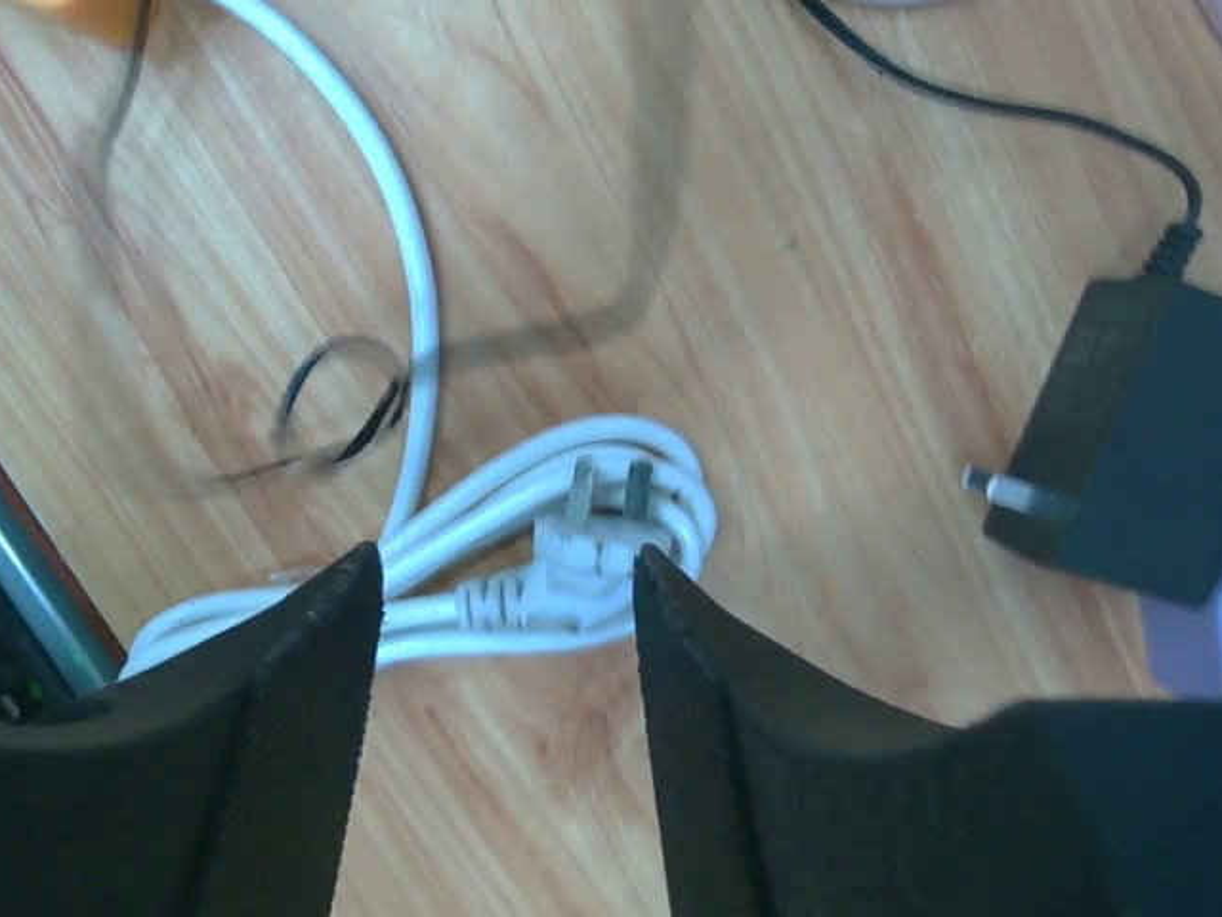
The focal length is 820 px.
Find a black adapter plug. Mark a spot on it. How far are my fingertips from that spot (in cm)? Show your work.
Where the fingertips would meet: pixel (505, 561), depth ≈ 14.9 cm
Black adapter plug: pixel (1184, 373), depth ≈ 18.9 cm
Ahead = object depth - fingertip depth = 18.9 - 14.9 = 4.0 cm
Right of the fingertips ≈ 15.6 cm
Down from the fingertips ≈ -3.8 cm
Total distance = √(ahead² + right² + down²) = √(4.0² + 15.6² + (-3.8)²) = 16.5 cm
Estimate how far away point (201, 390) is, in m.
0.23
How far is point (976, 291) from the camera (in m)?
0.22
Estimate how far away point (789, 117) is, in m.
0.21
